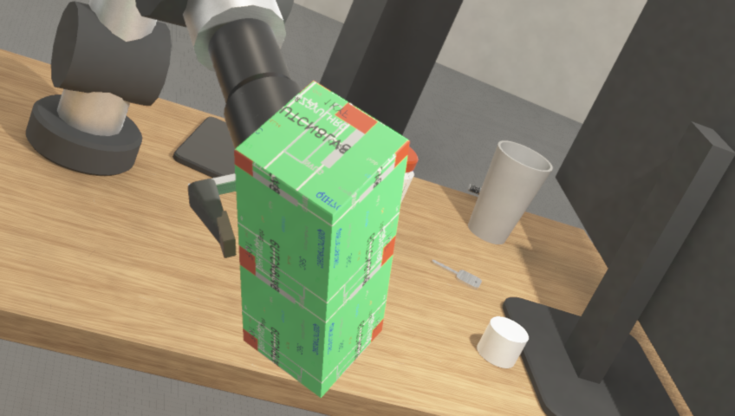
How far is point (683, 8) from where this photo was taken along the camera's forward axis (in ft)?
3.97

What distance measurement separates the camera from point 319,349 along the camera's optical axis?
0.69 metres

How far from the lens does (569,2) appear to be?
4.19 m

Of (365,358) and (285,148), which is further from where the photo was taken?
(365,358)

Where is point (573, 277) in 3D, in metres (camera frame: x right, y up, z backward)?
(0.250, -0.085, -1.375)

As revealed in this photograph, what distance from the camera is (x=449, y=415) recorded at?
99.5 cm

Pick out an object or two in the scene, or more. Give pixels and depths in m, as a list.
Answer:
- cup (507,191): 1.332 m
- phone (208,149): 1.262 m

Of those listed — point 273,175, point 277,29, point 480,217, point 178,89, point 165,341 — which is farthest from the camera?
point 178,89

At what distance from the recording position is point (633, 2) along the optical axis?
4.18 meters

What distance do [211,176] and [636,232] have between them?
0.45 metres

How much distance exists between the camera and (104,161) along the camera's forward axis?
1.11 metres

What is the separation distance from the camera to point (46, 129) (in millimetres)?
1100

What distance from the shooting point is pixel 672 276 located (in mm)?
1072

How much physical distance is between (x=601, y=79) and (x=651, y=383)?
3.24 m

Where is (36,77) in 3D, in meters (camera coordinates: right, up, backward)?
(-0.371, 0.146, -1.269)

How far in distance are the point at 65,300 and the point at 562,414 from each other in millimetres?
462

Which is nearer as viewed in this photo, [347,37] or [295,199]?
[295,199]

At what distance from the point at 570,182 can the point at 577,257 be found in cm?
13.5
